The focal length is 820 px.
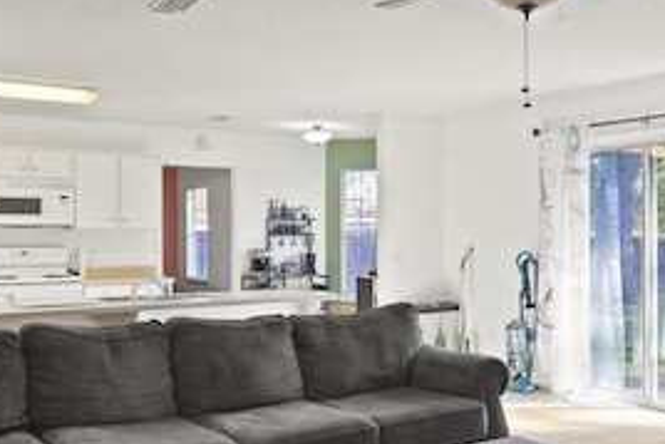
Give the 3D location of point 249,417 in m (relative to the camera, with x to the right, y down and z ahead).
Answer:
(-0.36, 0.88, 3.69)

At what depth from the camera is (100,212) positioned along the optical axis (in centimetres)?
824

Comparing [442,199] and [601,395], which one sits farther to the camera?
[442,199]

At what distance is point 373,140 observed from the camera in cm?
969

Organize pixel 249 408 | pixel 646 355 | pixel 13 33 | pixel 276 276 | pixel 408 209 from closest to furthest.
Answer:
pixel 249 408 → pixel 13 33 → pixel 646 355 → pixel 408 209 → pixel 276 276

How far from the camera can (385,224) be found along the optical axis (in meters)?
7.82

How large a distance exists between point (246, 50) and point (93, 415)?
248cm

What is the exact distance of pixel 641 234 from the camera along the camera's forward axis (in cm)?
592

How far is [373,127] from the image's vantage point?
28.1ft

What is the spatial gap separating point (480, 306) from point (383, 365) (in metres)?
3.16

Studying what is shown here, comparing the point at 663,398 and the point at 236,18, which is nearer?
the point at 236,18

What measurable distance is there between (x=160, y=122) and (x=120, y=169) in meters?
0.63

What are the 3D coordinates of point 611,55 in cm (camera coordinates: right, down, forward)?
(177, -105, 502)

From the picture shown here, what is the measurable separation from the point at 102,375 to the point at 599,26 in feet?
10.0

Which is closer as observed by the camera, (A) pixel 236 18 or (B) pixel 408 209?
(A) pixel 236 18

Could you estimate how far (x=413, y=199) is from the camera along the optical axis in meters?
7.72

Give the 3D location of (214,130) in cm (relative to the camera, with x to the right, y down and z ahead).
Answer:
(-121, -96, 899)

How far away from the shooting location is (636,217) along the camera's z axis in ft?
19.5

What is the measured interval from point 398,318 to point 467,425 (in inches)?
33.5

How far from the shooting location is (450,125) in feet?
25.4

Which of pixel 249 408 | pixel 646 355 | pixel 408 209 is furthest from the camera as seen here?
pixel 408 209

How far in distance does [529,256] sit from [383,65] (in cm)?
220

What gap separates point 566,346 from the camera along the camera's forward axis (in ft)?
20.5
